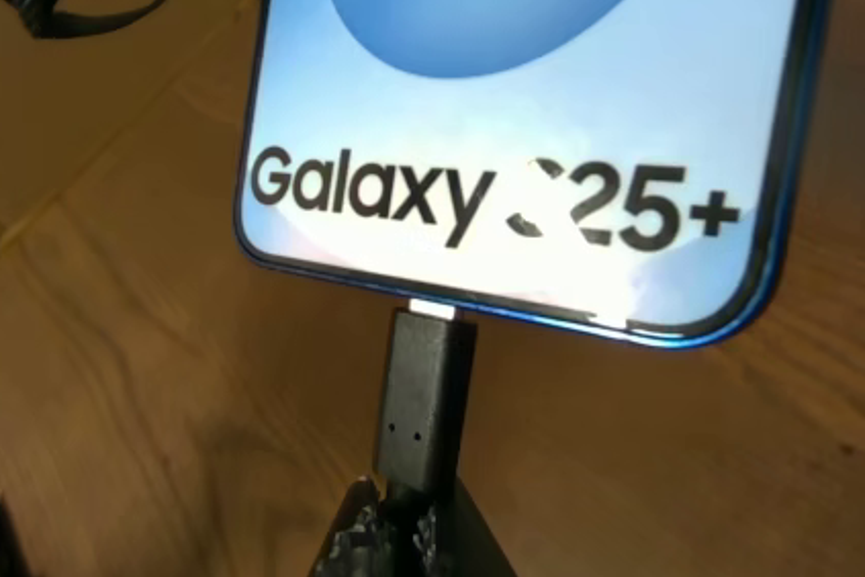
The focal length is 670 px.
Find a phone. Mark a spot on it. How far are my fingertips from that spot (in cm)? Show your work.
Where the fingertips would meet: pixel (386, 535), depth ≈ 9.5 cm
Phone: pixel (532, 93), depth ≈ 8.2 cm
Ahead = object depth − fingertip depth = 8.2 − 9.5 = -1.3 cm
Right of the fingertips ≈ 1.8 cm
Down from the fingertips ≈ -5.9 cm
Total distance = √(ahead² + right² + down²) = √((-1.3)² + 1.8² + (-5.9)²) = 6.3 cm
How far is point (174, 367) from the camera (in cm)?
52.9
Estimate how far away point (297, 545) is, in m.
0.389
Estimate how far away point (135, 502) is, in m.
0.469
